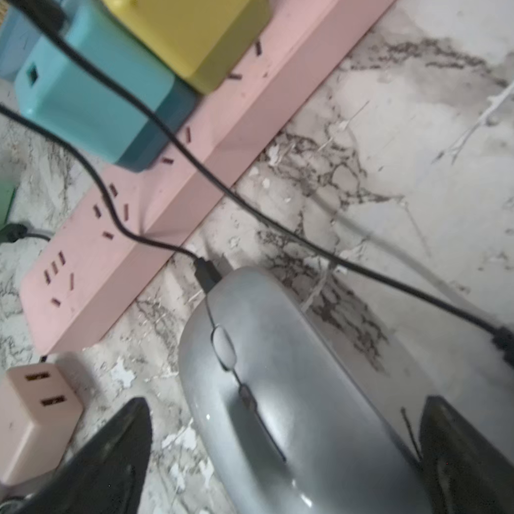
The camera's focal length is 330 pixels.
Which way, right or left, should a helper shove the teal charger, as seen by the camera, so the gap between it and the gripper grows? left
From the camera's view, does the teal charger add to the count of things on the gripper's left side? yes
